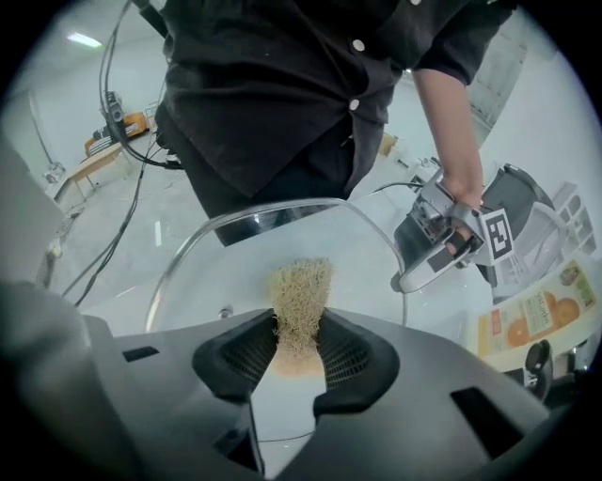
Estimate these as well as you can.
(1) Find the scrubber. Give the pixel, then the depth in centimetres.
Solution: (301, 294), 8.8 centimeters
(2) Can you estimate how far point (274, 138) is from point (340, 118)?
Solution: About 7.6 centimeters.
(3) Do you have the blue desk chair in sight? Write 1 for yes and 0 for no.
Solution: 0
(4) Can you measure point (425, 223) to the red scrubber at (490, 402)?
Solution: There isn't a red scrubber in this view.
